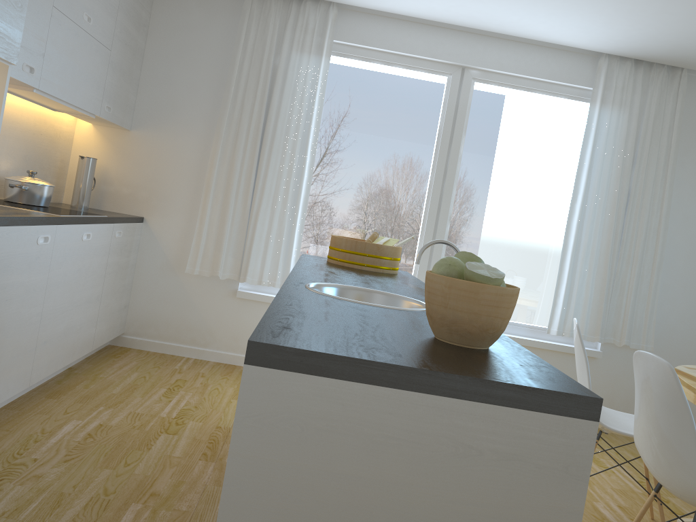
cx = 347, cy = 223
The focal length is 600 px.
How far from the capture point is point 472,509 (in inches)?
39.4

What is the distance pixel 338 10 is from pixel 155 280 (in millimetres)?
2376

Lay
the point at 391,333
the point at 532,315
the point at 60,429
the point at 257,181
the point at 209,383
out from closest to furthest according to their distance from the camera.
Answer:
the point at 391,333 < the point at 60,429 < the point at 209,383 < the point at 257,181 < the point at 532,315

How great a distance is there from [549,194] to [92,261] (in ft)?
10.6

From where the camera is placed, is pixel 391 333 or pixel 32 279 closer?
pixel 391 333

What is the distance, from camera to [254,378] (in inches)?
38.7

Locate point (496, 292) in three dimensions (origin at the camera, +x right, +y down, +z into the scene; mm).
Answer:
(303, 142, 1229)

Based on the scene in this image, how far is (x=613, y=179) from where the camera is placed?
4411 mm

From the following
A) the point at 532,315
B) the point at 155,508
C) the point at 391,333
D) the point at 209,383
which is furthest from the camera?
the point at 532,315

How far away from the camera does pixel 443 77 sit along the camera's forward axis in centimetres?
453

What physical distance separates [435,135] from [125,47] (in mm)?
2257

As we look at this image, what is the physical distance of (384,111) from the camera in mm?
4516

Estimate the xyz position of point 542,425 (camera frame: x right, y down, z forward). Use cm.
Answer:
(32, 34, 100)

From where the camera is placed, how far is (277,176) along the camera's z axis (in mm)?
4313

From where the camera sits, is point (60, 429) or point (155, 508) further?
point (60, 429)

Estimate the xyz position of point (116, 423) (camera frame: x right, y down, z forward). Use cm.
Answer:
(-113, 98, 295)

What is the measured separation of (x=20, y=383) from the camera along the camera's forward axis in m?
2.86

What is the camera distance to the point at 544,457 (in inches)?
39.5

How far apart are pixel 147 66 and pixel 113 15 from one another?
26.2 inches

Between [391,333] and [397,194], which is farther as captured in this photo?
[397,194]

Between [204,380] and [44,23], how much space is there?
7.46ft

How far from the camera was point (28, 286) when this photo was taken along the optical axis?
2.78m

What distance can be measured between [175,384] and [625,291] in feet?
10.5
